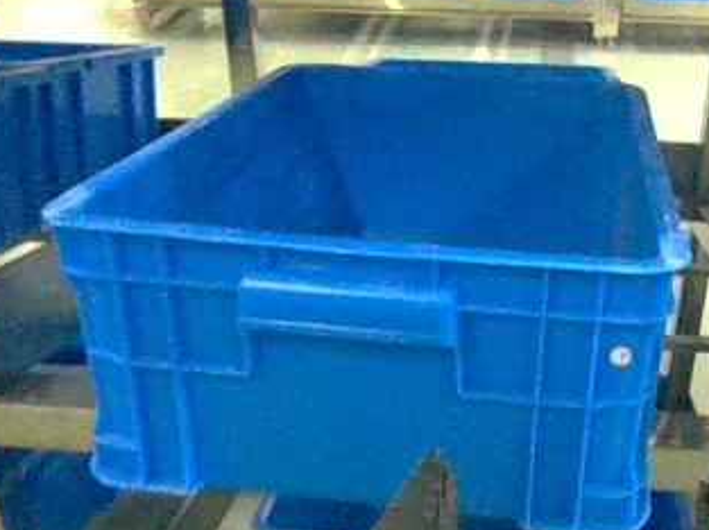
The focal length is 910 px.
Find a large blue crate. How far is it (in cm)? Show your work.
Position in the image: (372, 306)
Edge pixels: (58, 244), (668, 311)
Span in the image = sqrt((668 - 58)^2 + (311 - 244)^2) = 614 px
Real span: about 30.7 cm
Distance = focal length * real span / span in the image = 910 * 30.7 / 614 = 45.5 cm
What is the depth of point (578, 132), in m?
0.816
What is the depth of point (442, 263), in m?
0.434
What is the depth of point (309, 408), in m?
0.478
